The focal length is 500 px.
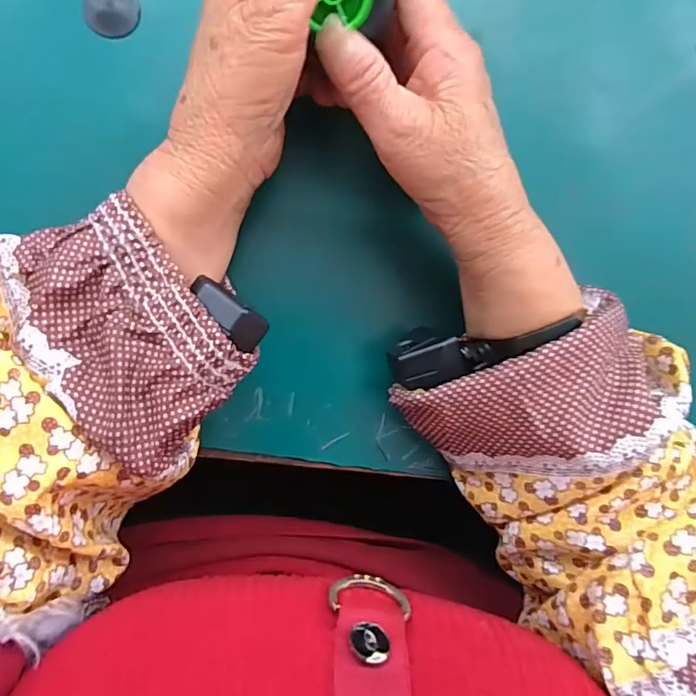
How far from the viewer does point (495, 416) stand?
22.9cm

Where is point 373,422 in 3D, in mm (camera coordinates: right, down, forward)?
(13, 39, 282)

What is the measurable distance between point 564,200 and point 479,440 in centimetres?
22.4

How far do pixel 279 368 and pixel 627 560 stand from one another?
0.176m

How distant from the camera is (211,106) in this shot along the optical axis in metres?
0.188

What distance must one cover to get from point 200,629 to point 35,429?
0.092 meters

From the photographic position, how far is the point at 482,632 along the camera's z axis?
8.09 inches

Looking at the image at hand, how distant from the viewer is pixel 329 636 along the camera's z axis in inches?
7.44

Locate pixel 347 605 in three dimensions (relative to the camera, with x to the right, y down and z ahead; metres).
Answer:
(-0.001, 0.097, 0.201)

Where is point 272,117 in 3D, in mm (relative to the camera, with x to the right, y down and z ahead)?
(-32, -97, 202)

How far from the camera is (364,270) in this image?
0.285 meters

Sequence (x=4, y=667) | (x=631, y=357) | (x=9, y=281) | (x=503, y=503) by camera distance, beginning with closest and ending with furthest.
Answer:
(x=4, y=667)
(x=9, y=281)
(x=631, y=357)
(x=503, y=503)

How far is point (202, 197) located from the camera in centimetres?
20.0

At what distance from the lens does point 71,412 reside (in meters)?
0.180

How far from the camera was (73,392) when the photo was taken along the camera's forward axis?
0.596ft

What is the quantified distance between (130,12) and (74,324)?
0.585ft

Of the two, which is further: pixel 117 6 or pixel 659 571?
pixel 117 6

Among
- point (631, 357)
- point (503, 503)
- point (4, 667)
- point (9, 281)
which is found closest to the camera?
point (4, 667)

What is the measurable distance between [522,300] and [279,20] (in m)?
0.151

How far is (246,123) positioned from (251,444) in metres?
0.161

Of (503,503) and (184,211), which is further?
(503,503)

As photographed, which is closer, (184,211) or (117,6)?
(184,211)

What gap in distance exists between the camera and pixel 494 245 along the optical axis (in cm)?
21.9
